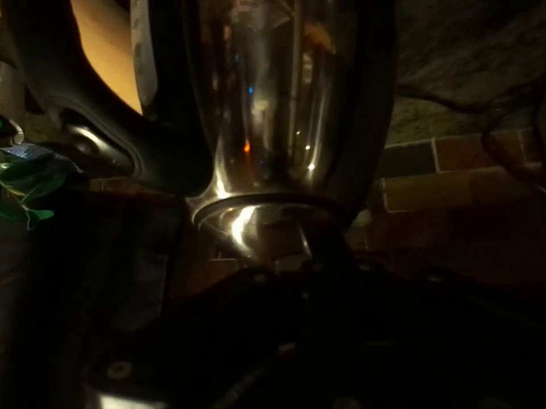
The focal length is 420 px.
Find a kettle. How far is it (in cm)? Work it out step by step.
Location: (255, 138)
Endpoints: (62, 133), (385, 133)
Size in pixels = 385 − 62 = 323 px
Actual size ≈ 16.0 cm
Distance = focal length × actual size ÷ size in pixels = 420 × 16.0 ÷ 323 = 20.8 cm
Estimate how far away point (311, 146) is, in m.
0.203
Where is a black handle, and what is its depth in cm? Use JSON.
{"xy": [166, 151], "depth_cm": 17.9}
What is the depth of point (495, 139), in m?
0.540
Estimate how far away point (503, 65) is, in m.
0.426
